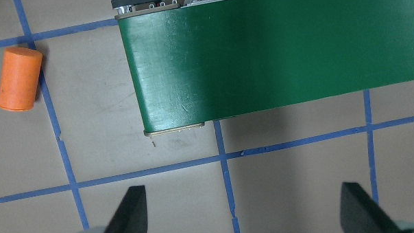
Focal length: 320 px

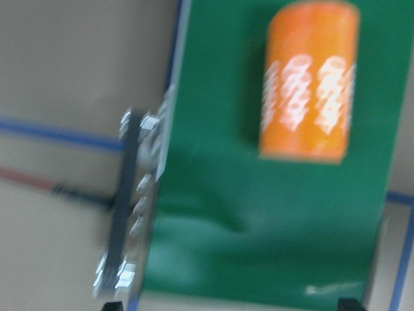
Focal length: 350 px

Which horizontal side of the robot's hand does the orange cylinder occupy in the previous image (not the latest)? left
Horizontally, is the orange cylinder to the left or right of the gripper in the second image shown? right
